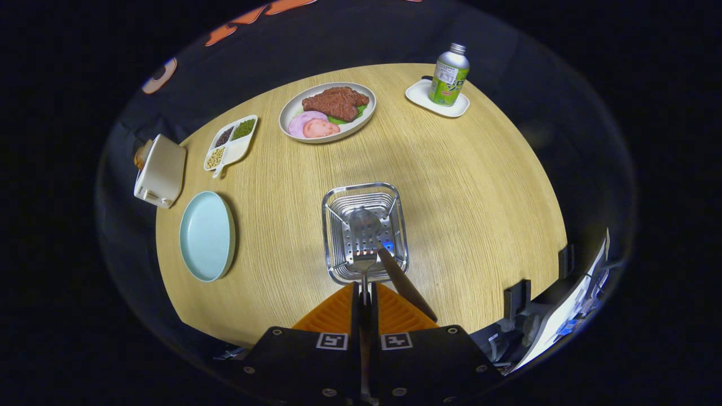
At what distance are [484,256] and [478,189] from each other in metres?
0.132

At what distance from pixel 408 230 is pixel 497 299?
22.9 centimetres

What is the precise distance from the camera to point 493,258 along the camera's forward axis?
24.5cm

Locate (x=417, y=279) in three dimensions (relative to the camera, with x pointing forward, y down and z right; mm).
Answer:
(251, 119, 78)

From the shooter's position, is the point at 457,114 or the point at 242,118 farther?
the point at 242,118

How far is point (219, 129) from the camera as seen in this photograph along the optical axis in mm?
388

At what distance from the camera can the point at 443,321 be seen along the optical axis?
0.224 metres

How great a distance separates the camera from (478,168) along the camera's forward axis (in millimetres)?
284

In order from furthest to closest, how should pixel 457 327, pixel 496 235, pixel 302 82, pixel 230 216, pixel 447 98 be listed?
pixel 302 82 → pixel 447 98 → pixel 230 216 → pixel 496 235 → pixel 457 327

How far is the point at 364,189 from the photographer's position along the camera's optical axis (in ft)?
0.938

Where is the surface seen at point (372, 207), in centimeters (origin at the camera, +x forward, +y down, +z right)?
(27.6, -0.5, 1.1)

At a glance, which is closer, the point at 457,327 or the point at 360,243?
the point at 457,327

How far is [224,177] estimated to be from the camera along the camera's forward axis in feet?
1.078

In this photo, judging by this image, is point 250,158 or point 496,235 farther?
point 250,158

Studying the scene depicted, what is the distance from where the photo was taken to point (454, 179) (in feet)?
0.924

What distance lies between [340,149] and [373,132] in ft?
0.240

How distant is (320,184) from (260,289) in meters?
0.242

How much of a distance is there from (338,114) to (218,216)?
0.342 metres

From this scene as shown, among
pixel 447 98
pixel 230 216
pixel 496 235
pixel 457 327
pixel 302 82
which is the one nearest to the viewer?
pixel 457 327

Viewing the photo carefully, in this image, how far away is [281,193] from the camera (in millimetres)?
302

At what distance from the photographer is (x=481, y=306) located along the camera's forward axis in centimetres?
22.4

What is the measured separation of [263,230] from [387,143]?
11.07 inches

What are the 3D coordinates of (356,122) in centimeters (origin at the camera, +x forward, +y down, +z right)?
(31.8, -19.4, -1.7)
